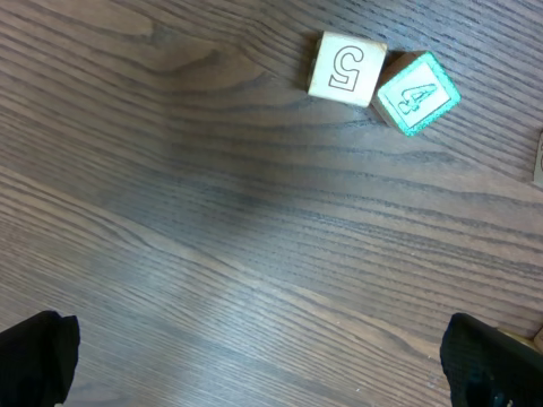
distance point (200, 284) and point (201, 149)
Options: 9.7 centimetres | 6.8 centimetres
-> 9.7 centimetres
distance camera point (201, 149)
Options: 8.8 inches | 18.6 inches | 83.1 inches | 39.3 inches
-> 8.8 inches
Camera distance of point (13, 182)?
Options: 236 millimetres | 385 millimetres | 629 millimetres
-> 236 millimetres
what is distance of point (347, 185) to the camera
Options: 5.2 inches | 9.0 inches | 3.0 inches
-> 9.0 inches
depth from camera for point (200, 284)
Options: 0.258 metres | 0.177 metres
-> 0.258 metres
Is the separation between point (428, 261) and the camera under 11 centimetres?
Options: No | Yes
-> No
